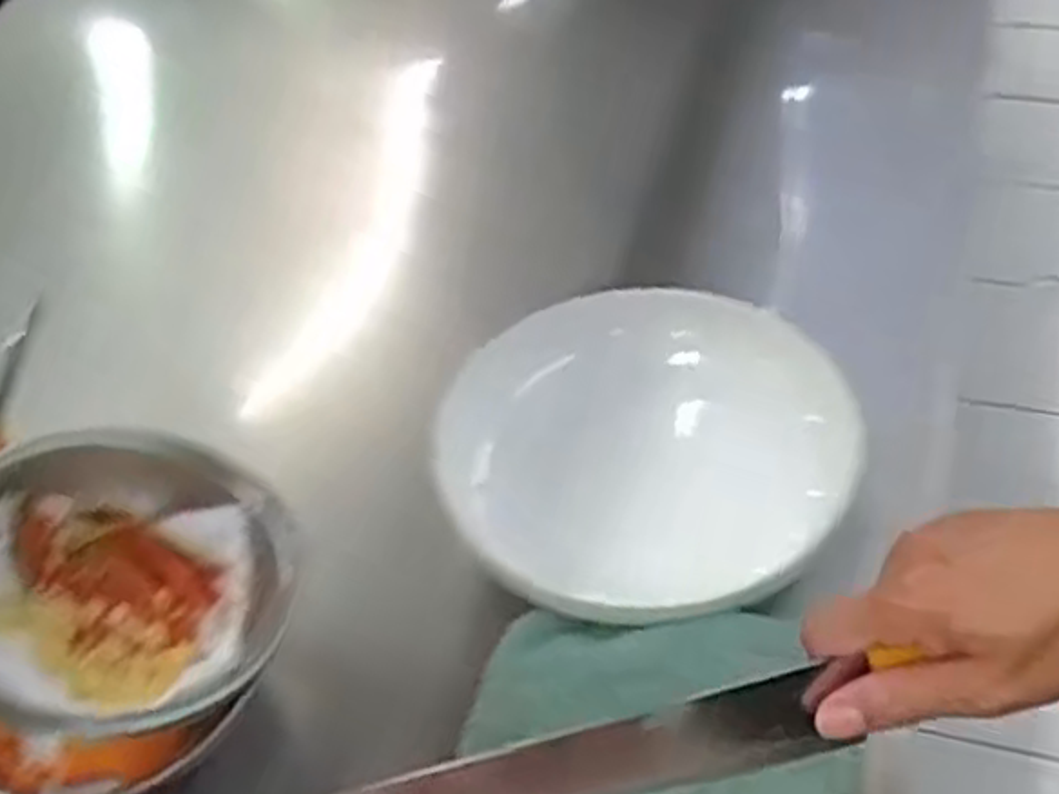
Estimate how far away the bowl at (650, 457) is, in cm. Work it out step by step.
Edges: (431, 451), (868, 451)
Real size ≈ 24.0 cm
Size in pixels = 868 - 431 = 437 px
Focal length ≈ 1150 px
Distance = focal length · real size / size in pixels = 1150 · 24.0 / 437 = 63.2 cm
